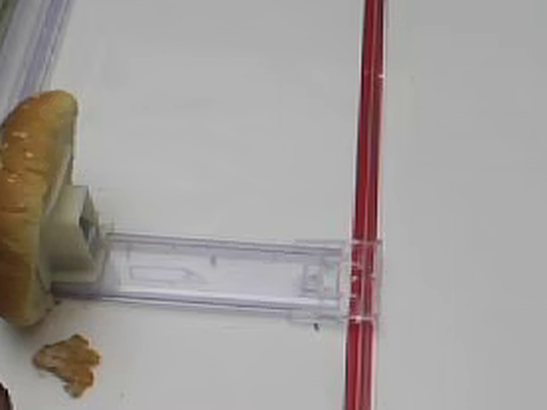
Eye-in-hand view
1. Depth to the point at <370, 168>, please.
~43.8 centimeters.
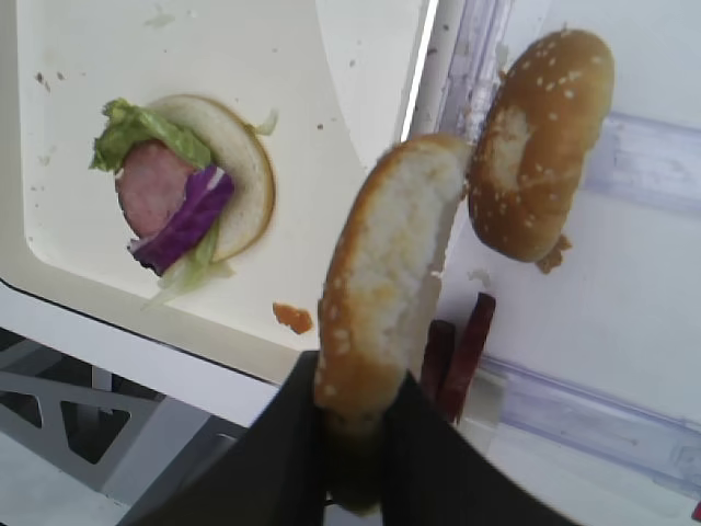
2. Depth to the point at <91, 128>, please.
~31.4 centimeters.
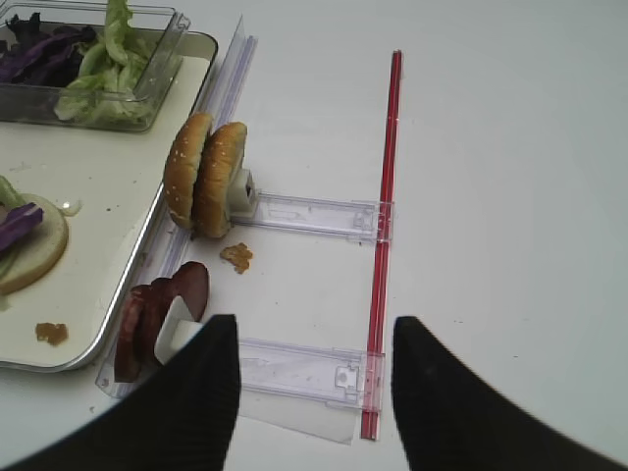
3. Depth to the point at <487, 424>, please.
~7.4 centimeters.
